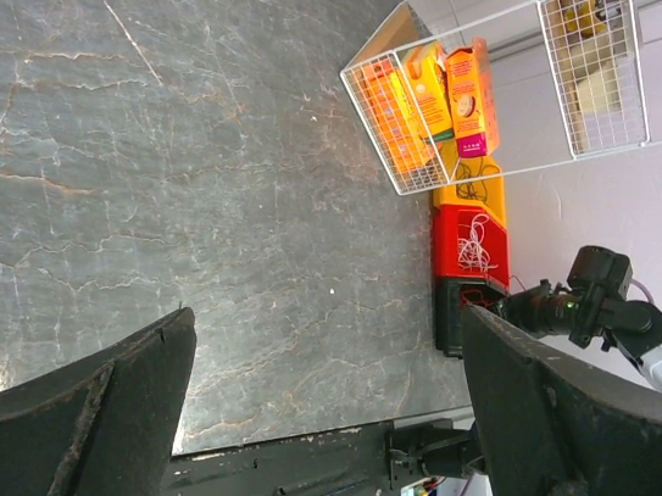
Prompt: The spot at pixel (580, 234) further away than the spot at pixel (474, 284)? Write 1 for yes and 0 for no.
Response: 1

Prompt: which is deeper the spot at pixel (345, 27) or the spot at pixel (149, 268)
Response: The spot at pixel (345, 27), by depth.

Prompt: Estimate the distance between the camera and the spot at pixel (373, 386). Roughly is fine.
Response: Roughly 0.58 m from the viewpoint.

Prompt: Range to the spot at pixel (404, 335)? Roughly is fine.
Response: It's about 0.67 m away.

